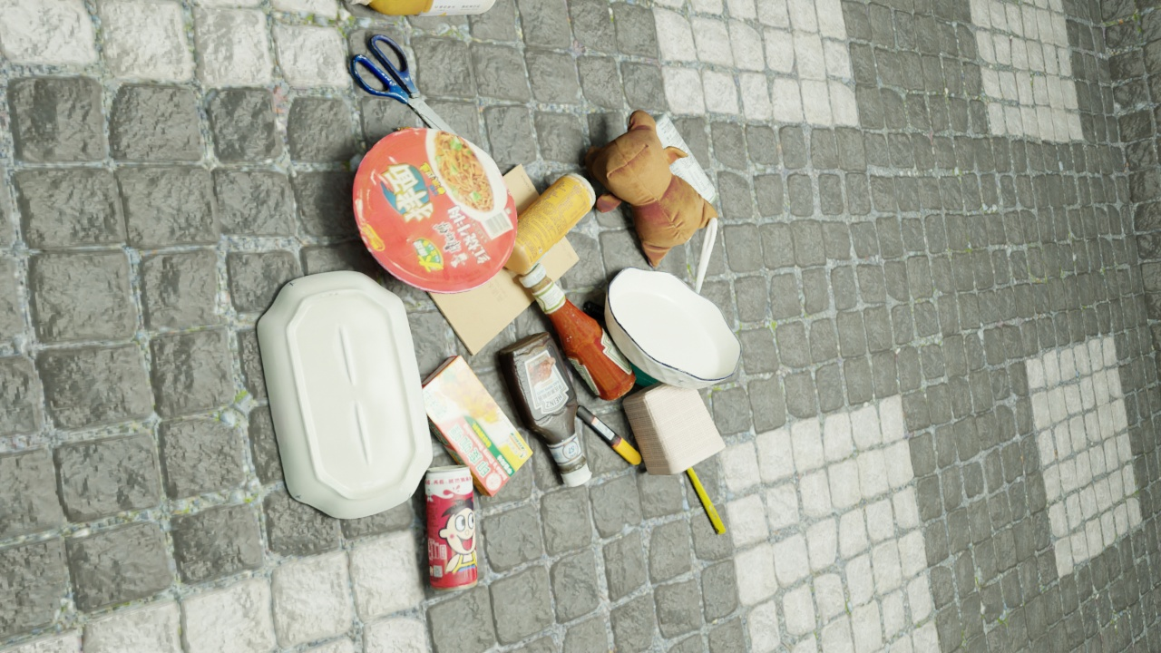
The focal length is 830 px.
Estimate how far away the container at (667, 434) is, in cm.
112.2
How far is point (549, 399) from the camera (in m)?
1.021
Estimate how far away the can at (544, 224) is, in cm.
104.1
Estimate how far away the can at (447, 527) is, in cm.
93.8
